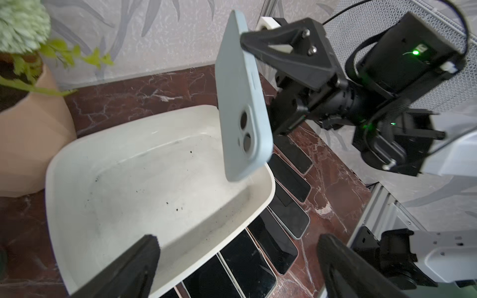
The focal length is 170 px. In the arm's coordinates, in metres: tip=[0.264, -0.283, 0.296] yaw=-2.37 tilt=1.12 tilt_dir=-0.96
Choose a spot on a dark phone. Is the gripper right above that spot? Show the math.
Dark phone: pixel (252, 272)
Spot straight below the gripper: (195, 263)
Error right in the picture: about 0.122 m
Error up in the picture: about -0.009 m
Picture right, in the arm's axes = (cos(yaw), sin(yaw)) = (cos(-2.37), sin(-2.37)) = (-0.717, -0.697)
Picture up, in the arm's axes = (-sin(yaw), cos(yaw)) = (0.697, -0.717)
Move = error right * picture right + error up * picture up = 0.122 * (-0.717, -0.697) + (-0.009) * (0.697, -0.717) = (-0.094, -0.079) m
Target = tip + move = (0.264, -0.283) + (-0.094, -0.079) = (0.170, -0.362) m
Distance to move = sqrt((-0.094)^2 + (-0.079)^2) = 0.123 m
Lined up (within 0.02 m)? 0.123 >= 0.02, so no
